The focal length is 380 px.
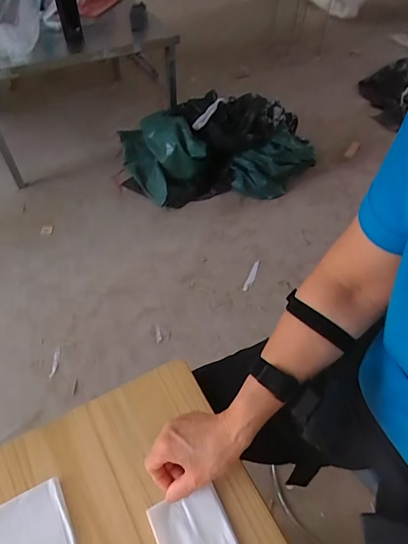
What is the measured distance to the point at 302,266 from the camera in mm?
1228

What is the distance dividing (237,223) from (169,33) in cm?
76.2

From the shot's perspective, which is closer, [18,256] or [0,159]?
[18,256]

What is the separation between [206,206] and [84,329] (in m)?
0.605

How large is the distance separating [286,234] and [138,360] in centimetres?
66.0

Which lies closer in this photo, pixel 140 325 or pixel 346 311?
pixel 346 311

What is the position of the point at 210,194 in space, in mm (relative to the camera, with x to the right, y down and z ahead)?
(26, -290, 1409)

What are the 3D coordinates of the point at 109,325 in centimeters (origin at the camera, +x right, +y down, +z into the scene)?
(-27.4, 15.6, 109.7)

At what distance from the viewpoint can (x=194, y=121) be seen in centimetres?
134.0

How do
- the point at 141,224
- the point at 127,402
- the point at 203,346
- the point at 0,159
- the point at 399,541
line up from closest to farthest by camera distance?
the point at 399,541
the point at 127,402
the point at 203,346
the point at 141,224
the point at 0,159

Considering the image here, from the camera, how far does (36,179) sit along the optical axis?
57.54 inches

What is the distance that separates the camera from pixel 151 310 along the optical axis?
3.723ft

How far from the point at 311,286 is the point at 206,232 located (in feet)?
3.055

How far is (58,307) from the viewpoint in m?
1.085

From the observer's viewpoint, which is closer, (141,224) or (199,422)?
(199,422)

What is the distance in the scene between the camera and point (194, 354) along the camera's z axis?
1.028 metres

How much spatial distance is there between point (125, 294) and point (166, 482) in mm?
778

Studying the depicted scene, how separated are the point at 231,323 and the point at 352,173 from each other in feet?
2.687

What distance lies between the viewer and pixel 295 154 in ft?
4.605

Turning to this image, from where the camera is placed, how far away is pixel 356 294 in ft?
1.213

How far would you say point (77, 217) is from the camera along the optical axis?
4.205ft

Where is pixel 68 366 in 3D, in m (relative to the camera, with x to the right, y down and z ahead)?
(-0.361, 0.252, 1.005)

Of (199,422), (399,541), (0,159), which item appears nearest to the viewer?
(399,541)
